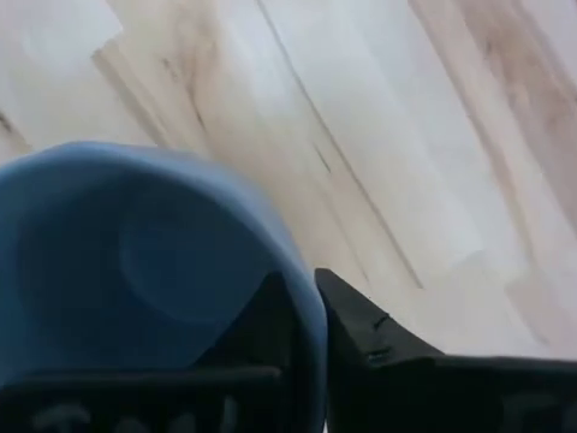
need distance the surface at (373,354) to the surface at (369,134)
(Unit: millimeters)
144
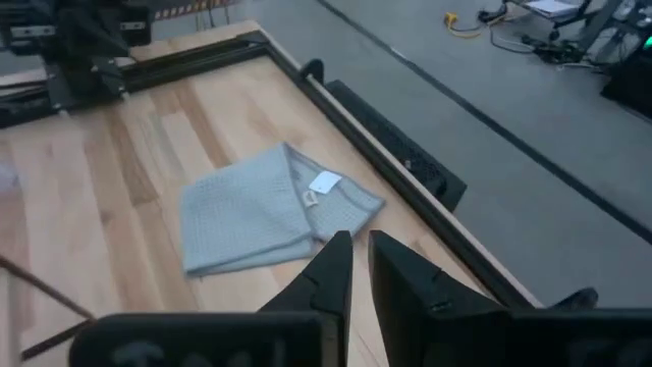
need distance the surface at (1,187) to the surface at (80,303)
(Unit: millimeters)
261
